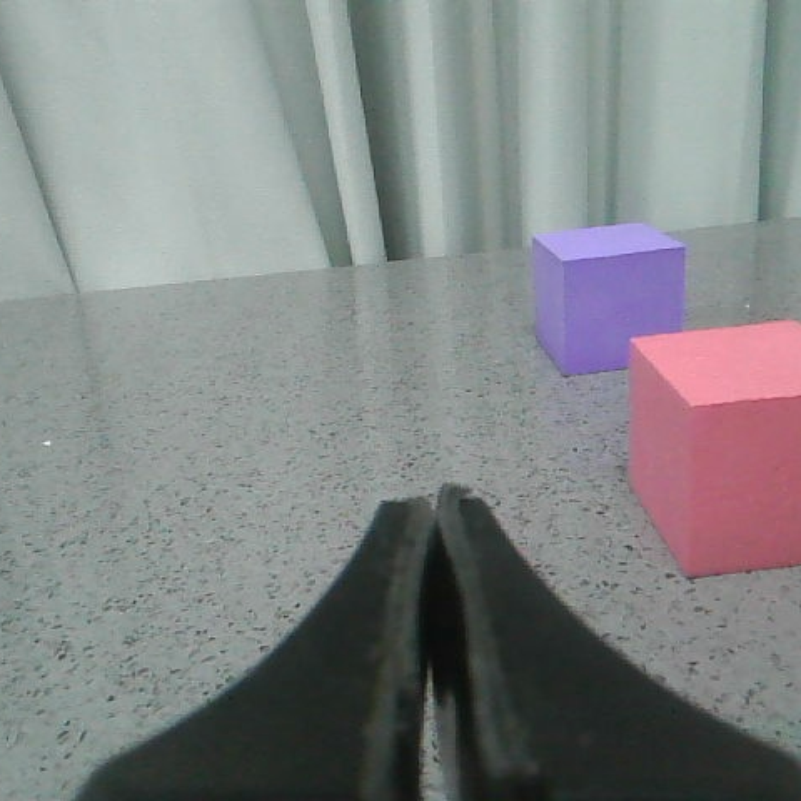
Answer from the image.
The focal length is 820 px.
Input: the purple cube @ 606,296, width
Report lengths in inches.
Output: 3.2 in.
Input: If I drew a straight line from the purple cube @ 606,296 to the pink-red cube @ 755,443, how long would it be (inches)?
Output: 6.5 in.
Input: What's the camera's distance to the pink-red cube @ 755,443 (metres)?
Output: 0.237 m.
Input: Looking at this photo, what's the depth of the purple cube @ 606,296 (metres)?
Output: 0.393 m.
